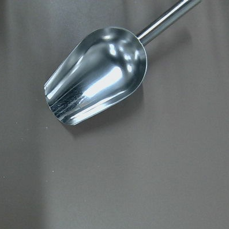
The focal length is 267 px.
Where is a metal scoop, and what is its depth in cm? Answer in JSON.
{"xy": [98, 75], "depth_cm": 35.5}
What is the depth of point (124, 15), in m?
0.39
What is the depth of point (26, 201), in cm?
37.8
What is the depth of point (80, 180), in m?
0.38
